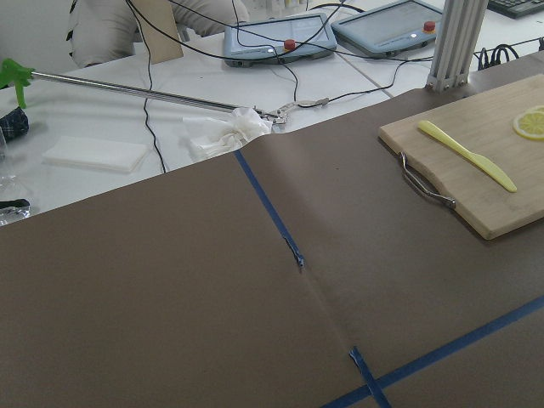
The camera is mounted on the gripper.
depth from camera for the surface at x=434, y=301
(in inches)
~16.8 inches
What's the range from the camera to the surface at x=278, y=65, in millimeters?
~1024 millimeters
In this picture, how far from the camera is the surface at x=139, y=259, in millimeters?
~500 millimeters
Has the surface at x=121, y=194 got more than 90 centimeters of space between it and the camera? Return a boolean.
false
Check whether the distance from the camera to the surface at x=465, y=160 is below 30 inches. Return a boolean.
true
